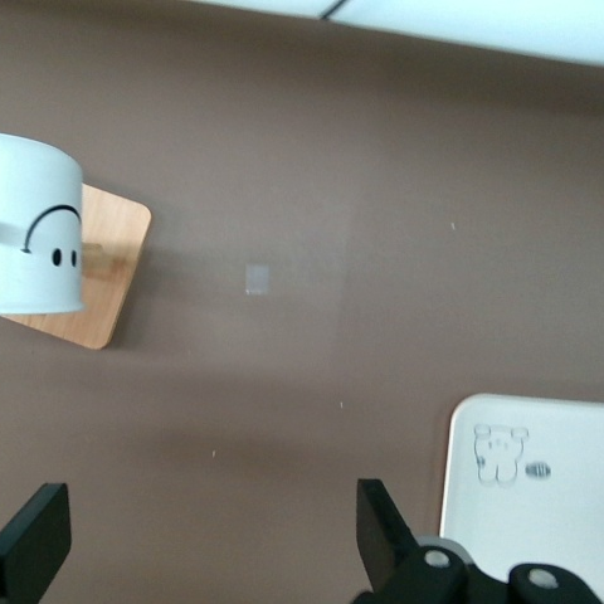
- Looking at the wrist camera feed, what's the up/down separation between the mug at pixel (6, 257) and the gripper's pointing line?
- 8 centimeters up.
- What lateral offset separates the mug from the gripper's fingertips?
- 11 centimeters to the left.
